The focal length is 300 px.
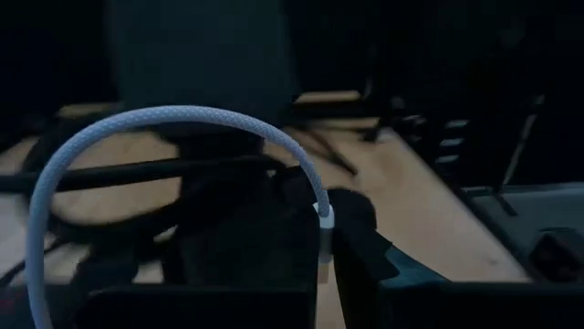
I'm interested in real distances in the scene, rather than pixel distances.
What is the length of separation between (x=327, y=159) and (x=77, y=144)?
0.43m

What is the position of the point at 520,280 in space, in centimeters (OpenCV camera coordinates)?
(21.6, 10.7, 27.9)

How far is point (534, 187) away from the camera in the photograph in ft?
6.18

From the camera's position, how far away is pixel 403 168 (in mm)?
459

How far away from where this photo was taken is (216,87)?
10.6 cm

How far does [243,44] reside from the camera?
0.346ft

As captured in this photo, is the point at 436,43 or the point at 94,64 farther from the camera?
the point at 94,64

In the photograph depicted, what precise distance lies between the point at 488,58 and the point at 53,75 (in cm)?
108.6

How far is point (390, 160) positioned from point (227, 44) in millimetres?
420

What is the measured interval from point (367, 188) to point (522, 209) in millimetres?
1841

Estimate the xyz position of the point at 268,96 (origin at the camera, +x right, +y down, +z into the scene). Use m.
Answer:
(-0.010, -0.027, 0.111)

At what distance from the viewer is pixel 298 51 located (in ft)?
2.21

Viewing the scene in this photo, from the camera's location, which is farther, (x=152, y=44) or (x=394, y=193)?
(x=394, y=193)

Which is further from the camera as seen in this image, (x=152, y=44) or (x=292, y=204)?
(x=292, y=204)

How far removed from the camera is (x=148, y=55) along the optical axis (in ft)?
0.33

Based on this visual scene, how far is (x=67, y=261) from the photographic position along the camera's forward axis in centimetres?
30.7

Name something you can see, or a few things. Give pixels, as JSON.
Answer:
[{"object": "USB", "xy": [173, 119]}]

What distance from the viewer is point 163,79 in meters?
0.10
